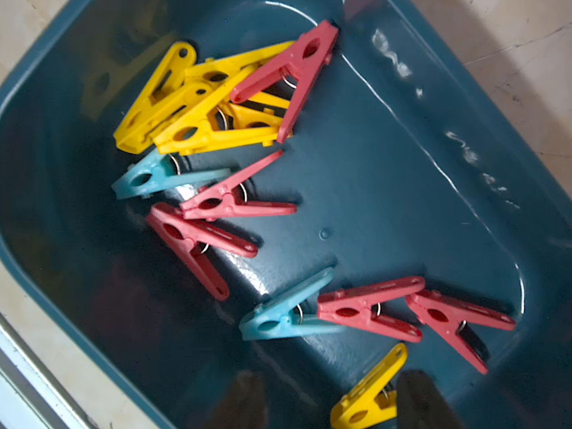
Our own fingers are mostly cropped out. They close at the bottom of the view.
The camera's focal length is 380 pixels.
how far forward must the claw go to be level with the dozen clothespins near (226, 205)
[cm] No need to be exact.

10 cm

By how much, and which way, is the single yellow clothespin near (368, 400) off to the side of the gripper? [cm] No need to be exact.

2 cm to the right

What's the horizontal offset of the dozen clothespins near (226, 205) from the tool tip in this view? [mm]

49 mm to the left

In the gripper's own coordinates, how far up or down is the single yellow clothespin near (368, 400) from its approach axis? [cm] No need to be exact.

10 cm down

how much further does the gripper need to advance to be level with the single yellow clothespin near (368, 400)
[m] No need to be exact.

0.07 m

